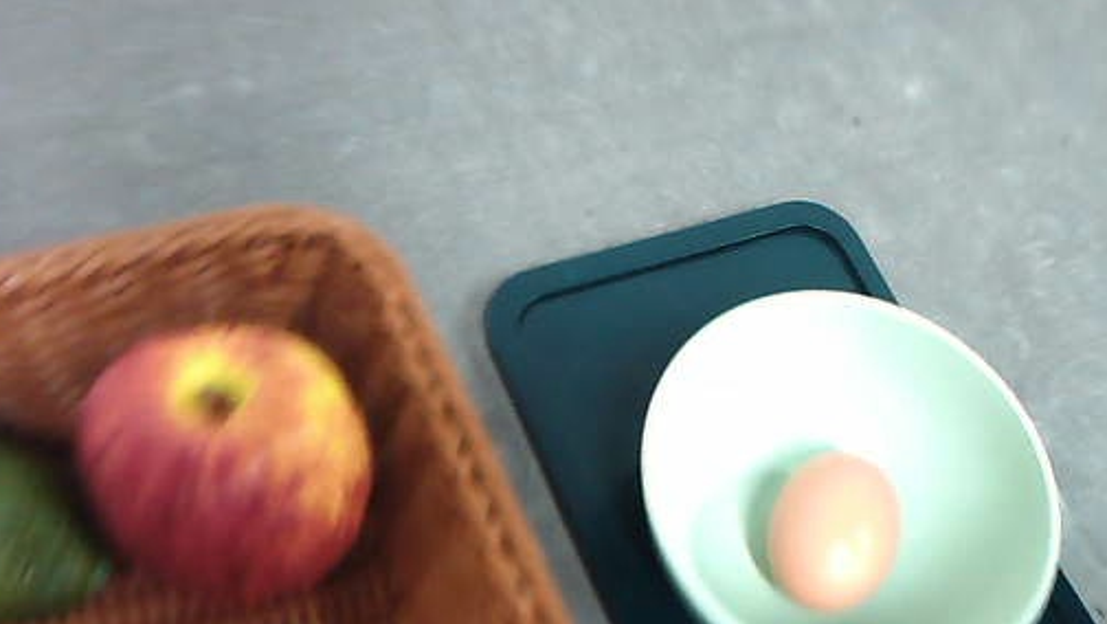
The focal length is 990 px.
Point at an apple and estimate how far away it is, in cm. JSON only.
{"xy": [225, 455], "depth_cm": 24.6}
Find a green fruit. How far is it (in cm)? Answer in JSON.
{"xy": [36, 561], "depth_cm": 25.6}
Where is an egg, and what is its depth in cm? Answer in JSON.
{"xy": [835, 517], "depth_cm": 35.5}
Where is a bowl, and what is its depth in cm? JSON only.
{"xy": [802, 374], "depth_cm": 35.6}
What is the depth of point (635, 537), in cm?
34.9
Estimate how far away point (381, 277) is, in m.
0.30
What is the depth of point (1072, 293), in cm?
45.3
